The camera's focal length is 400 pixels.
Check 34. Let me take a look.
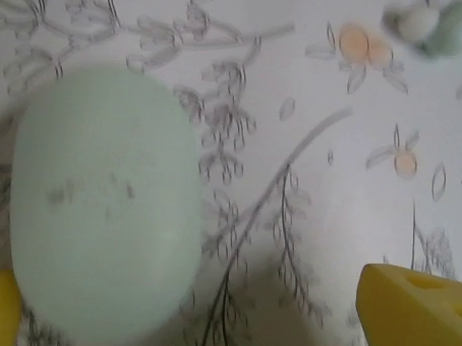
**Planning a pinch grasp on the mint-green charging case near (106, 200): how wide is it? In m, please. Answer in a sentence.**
A gripper closing on the mint-green charging case near (106, 200) needs an opening of about 0.041 metres.

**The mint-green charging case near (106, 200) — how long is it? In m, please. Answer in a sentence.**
The span of the mint-green charging case near (106, 200) along its longest direction is 0.060 metres.

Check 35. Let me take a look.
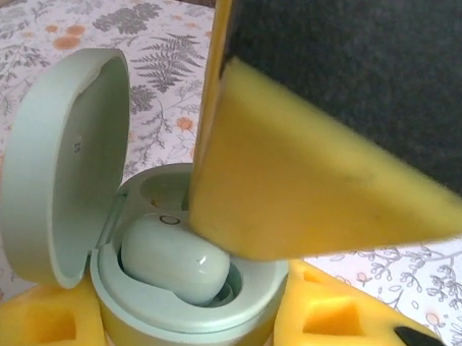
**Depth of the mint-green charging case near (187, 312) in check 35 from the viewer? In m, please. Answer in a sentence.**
The mint-green charging case near (187, 312) in check 35 lies at roughly 0.065 metres from the camera.

